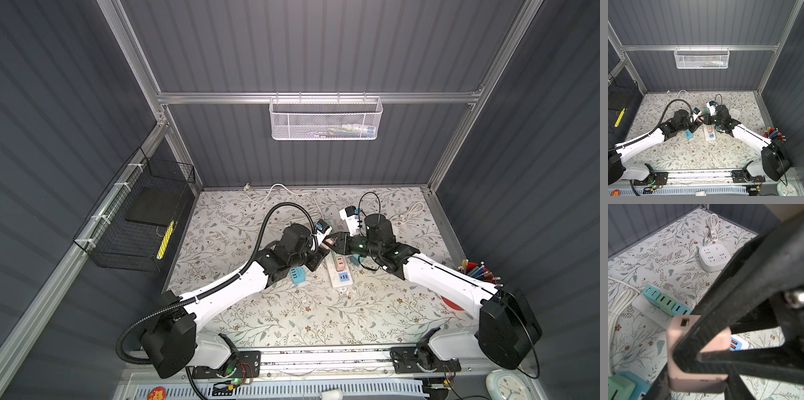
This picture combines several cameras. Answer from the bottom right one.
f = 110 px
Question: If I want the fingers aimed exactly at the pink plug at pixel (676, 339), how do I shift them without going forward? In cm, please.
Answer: Slide 1 centimeter left and 4 centimeters up.

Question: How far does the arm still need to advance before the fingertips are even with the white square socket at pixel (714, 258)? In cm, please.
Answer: Estimated 33 centimeters.

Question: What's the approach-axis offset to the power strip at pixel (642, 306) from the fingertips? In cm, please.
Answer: Looks like 19 centimeters.

